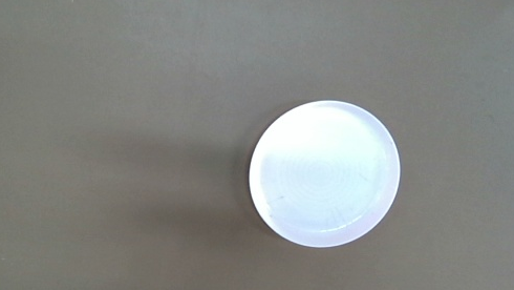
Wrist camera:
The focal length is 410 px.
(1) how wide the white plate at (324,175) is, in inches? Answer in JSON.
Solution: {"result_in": 7.3}
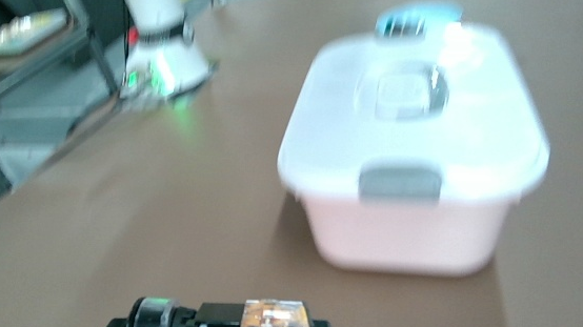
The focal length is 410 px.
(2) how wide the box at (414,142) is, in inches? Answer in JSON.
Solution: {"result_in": 9.4}
